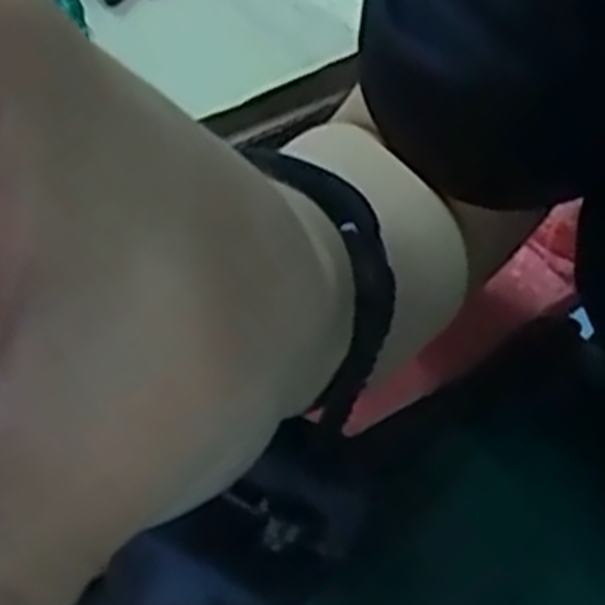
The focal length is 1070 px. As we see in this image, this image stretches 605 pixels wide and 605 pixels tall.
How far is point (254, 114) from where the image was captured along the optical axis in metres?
0.340

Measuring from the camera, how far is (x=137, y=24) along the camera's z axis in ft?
1.212

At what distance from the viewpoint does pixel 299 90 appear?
0.347 meters

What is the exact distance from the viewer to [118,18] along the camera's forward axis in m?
0.366

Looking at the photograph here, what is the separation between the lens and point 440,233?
29.5cm

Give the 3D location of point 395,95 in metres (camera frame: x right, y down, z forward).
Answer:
(0.025, -0.056, 0.291)

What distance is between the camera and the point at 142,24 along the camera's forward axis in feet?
1.216

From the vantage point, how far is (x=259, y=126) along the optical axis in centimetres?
34.3

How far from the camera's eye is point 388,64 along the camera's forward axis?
29.7cm

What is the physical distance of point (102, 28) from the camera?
363 mm
